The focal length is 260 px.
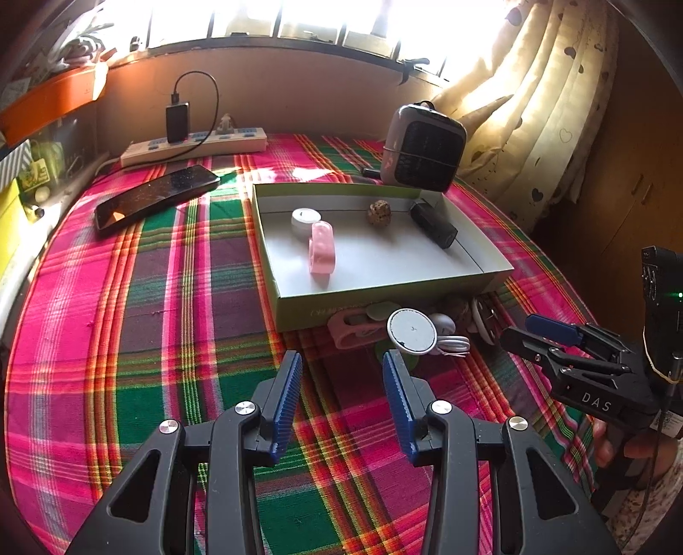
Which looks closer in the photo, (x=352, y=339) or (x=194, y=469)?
(x=194, y=469)

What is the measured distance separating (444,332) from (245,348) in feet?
0.455

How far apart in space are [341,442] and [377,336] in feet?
0.247

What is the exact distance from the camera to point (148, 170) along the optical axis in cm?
29.1

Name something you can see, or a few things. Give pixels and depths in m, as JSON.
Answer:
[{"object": "green-sided box tray", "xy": [386, 301], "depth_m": 0.180}, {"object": "brown nut", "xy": [380, 213], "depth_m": 0.261}, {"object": "phone", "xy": [156, 198], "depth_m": 0.225}, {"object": "white disc charger", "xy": [411, 332], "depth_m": 0.156}, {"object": "white round case", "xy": [305, 220], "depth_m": 0.228}, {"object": "grey heater", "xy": [422, 153], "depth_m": 0.316}]

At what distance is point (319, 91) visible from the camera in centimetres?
44.6

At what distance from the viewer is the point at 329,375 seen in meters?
0.160

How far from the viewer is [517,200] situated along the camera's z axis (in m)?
0.758

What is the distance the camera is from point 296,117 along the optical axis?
0.476 meters

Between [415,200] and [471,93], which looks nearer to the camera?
[415,200]

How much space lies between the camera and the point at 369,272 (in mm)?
229

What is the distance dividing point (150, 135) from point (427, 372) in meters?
0.635

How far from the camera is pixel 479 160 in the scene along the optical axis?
56.9 cm

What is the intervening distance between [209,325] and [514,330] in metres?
0.215

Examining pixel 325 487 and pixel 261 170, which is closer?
pixel 325 487

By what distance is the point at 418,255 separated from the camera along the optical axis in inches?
10.36

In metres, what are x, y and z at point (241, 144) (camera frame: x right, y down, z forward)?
(-0.159, -0.234, 0.352)

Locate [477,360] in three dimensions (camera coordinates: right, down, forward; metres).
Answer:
(0.113, 0.057, 0.192)
